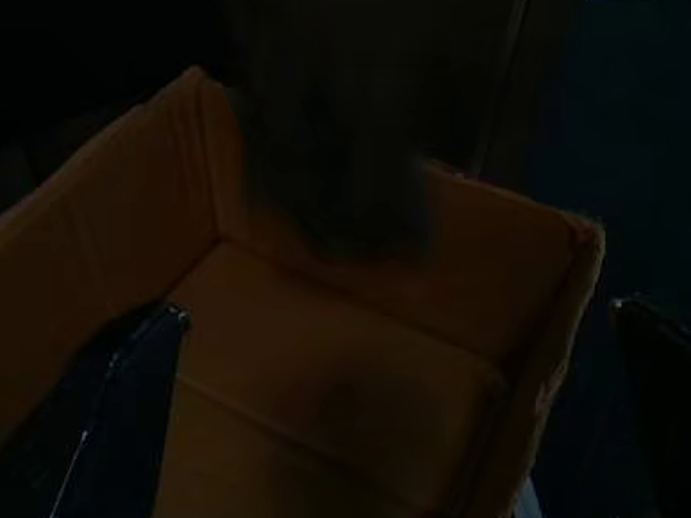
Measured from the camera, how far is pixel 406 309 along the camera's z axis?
0.55 m

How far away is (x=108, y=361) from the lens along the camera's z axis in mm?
84

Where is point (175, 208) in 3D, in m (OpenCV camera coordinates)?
(-0.122, -0.037, 0.528)

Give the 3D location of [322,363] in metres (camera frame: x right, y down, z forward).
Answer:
(-0.016, 0.074, 0.526)

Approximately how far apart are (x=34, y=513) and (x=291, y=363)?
46.0 centimetres

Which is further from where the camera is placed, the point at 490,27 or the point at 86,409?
the point at 490,27

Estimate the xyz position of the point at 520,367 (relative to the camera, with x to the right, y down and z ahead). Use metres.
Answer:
(0.122, 0.074, 0.510)

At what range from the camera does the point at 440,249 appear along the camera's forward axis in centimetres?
50.1

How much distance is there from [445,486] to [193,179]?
27.6 cm

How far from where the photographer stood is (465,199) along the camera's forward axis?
460 mm

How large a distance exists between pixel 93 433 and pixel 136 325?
0.066 feet

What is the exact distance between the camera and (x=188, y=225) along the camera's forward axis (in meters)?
0.55

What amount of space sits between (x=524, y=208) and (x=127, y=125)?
0.25 m

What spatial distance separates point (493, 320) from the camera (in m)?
0.52

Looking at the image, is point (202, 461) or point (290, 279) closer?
point (202, 461)

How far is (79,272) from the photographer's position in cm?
44.9

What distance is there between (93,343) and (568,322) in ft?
1.07

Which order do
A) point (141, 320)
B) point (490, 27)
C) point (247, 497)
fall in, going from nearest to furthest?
1. point (141, 320)
2. point (247, 497)
3. point (490, 27)

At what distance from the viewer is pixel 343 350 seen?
53.4cm

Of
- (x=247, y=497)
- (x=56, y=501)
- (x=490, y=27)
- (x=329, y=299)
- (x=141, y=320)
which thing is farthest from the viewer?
(x=490, y=27)

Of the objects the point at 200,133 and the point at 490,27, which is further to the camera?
the point at 490,27

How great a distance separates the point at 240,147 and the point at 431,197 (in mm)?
146

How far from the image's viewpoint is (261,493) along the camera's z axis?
463 millimetres
